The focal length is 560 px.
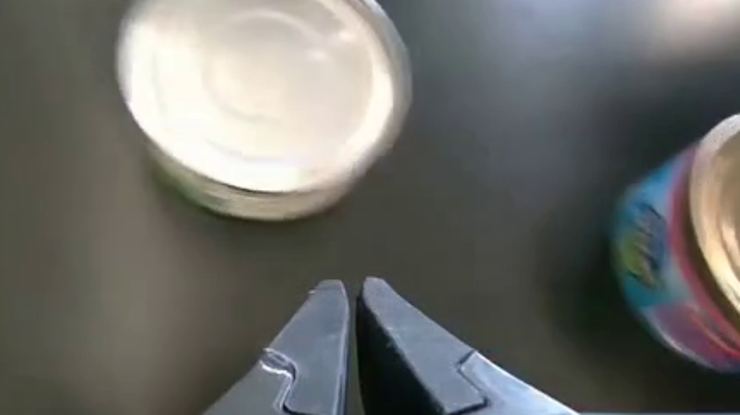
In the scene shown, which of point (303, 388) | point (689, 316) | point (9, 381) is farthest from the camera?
point (689, 316)

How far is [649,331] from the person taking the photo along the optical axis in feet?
0.693

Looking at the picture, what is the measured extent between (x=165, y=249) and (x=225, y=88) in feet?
0.178

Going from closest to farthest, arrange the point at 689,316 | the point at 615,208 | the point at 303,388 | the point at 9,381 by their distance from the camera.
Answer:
the point at 303,388
the point at 9,381
the point at 689,316
the point at 615,208

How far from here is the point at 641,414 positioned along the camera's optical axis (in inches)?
7.85

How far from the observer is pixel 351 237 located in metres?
0.191

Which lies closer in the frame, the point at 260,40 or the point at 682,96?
the point at 260,40

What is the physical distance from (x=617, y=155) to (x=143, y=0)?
0.639 ft

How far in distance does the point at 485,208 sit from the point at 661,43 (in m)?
0.129

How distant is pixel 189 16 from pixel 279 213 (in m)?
0.067

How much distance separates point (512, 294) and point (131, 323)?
128 millimetres

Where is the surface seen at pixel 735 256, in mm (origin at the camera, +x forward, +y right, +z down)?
(179, 110, 15)

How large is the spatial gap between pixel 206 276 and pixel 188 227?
1.8 centimetres

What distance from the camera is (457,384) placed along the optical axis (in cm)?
6.7

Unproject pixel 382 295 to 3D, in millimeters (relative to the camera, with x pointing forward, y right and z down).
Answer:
(97, 2, 15)

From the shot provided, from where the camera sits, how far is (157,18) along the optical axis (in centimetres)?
16.4

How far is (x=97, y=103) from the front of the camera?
0.597 ft

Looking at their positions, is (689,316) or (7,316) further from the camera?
(689,316)

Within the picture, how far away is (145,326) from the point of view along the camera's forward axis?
0.162m

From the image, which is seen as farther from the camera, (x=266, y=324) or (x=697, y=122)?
(x=697, y=122)

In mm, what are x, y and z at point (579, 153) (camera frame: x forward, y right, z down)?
(232, 82, -21)

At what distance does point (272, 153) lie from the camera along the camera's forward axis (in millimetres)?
160

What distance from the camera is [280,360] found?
0.070 m
